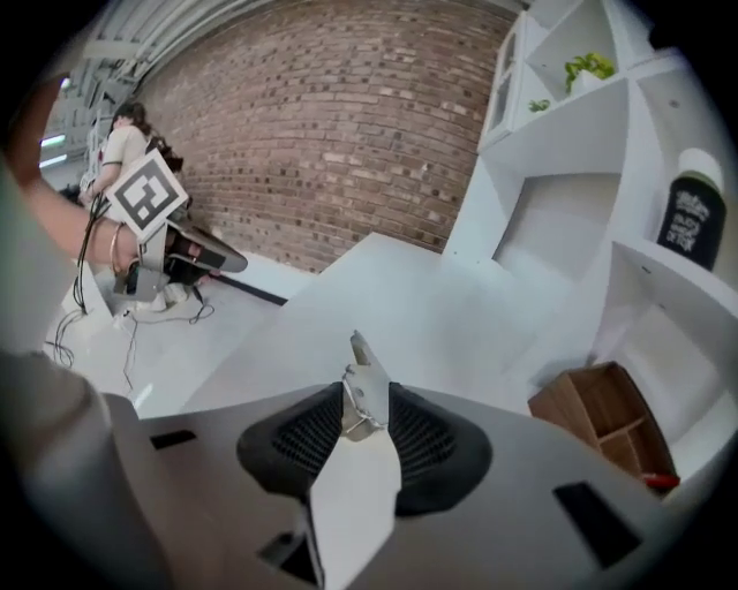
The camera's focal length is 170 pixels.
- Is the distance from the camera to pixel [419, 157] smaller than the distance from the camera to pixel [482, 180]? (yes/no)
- No.
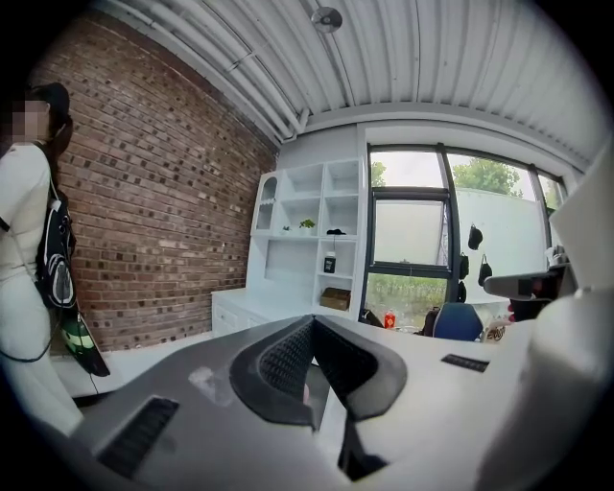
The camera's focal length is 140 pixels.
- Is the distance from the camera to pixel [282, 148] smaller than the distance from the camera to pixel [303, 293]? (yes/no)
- No.
